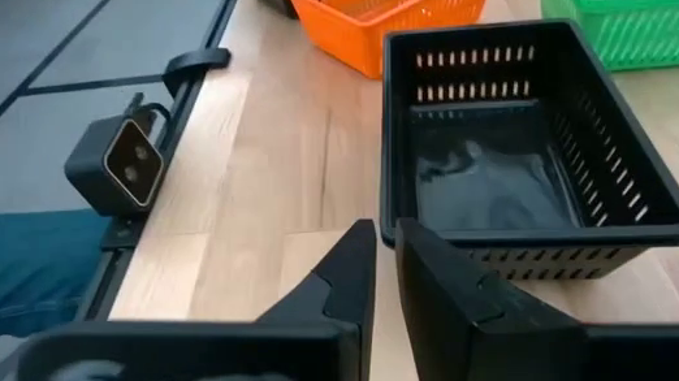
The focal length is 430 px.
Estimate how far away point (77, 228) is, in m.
0.47
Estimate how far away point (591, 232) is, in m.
0.15
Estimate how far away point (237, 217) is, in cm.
25.2
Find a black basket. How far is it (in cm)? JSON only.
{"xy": [524, 170], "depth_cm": 24.2}
